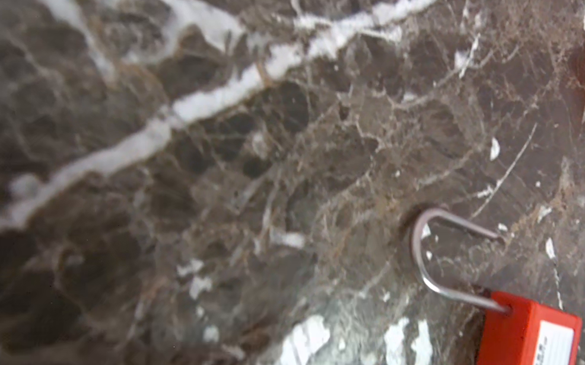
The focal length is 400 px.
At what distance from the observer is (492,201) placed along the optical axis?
15.9 cm

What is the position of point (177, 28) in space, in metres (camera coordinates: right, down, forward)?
(-0.025, -0.033, 0.100)

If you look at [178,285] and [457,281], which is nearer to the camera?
[178,285]

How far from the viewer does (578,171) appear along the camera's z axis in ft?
0.650

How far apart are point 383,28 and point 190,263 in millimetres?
89

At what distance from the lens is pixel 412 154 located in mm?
136

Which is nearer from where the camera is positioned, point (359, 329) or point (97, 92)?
point (97, 92)

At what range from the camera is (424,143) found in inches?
5.46

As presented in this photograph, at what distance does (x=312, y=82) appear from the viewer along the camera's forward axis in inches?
4.60

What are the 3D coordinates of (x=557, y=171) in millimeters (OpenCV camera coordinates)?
(137, -6, 186)

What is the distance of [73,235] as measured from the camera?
0.296 ft

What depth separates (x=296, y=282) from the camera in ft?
0.377

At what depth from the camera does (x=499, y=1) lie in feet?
0.522

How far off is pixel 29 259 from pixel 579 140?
0.781 ft

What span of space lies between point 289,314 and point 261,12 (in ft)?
0.253

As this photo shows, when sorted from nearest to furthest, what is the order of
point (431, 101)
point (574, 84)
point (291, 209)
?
point (291, 209) → point (431, 101) → point (574, 84)

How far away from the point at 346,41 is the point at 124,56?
0.199 feet

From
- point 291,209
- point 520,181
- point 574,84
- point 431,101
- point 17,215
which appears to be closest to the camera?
point 17,215

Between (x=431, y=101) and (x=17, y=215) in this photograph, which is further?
(x=431, y=101)

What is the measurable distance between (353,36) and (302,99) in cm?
2.7

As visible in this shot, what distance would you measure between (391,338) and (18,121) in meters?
0.115

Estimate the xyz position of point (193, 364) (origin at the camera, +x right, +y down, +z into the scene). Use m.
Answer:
(-0.023, 0.042, 0.102)

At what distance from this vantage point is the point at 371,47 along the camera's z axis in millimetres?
127
